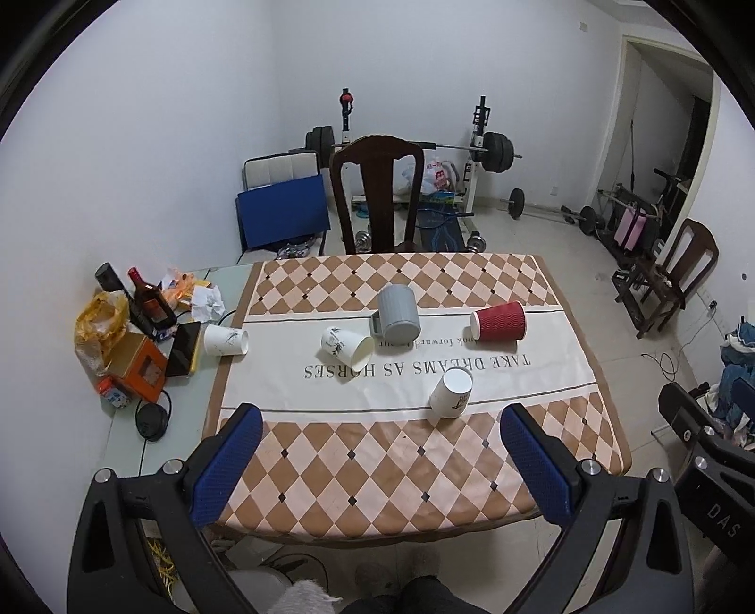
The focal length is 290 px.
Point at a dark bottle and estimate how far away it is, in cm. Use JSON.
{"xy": [148, 302], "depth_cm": 53.6}
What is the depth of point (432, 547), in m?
0.80
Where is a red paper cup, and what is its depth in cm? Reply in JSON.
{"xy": [499, 321], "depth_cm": 54.0}
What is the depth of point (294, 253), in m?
1.25
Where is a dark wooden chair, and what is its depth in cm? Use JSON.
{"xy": [377, 188], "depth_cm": 111.2}
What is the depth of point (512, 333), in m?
0.54
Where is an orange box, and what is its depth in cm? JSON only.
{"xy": [137, 363], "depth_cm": 42.1}
